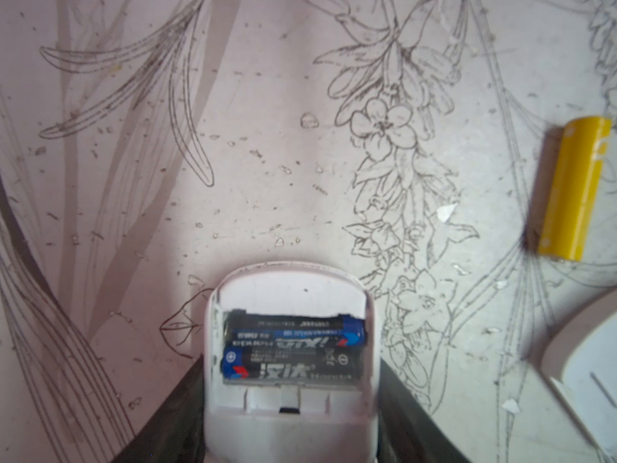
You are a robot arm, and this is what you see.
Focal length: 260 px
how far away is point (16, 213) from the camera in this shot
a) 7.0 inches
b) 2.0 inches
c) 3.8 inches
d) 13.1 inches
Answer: c
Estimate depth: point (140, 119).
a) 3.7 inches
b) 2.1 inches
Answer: a
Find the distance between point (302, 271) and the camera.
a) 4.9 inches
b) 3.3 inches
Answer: b
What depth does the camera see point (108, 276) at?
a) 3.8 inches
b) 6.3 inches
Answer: a
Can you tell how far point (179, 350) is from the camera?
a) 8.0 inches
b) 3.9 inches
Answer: b
